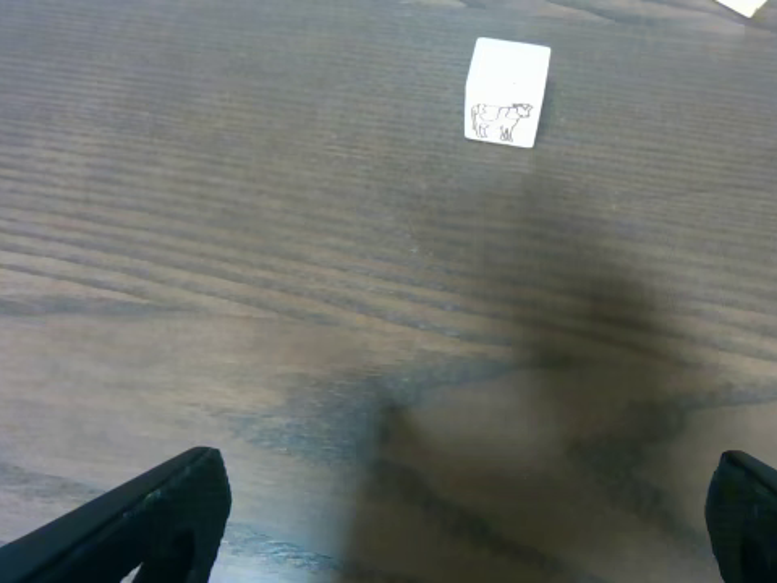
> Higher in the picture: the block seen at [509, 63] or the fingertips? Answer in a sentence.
The block seen at [509, 63] is higher in the picture.
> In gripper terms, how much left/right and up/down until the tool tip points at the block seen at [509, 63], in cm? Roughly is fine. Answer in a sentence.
The planar move that aligns the end effector with the block seen at [509, 63] is 2 cm right and 6 cm up.
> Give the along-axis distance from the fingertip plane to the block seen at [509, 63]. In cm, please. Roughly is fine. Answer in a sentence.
The approach-axis offset between the TCP and the block seen at [509, 63] is 16 cm.
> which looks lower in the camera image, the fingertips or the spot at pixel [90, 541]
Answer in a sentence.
In the camera image, the spot at pixel [90, 541] appears lower than the fingertips.
